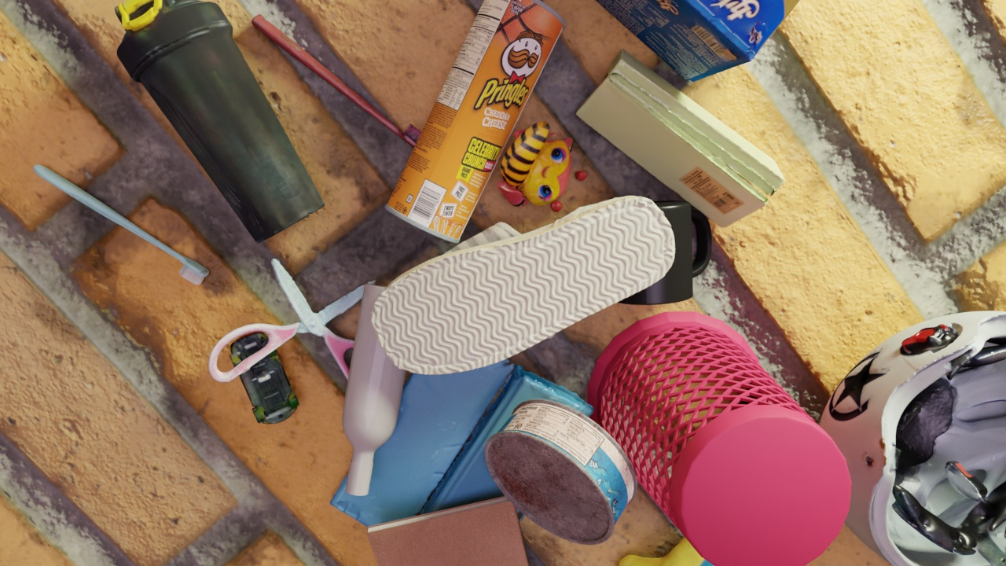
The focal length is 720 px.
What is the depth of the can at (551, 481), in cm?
63.0
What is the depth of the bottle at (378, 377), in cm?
67.9
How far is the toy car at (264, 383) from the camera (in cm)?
69.3
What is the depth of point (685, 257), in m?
0.641
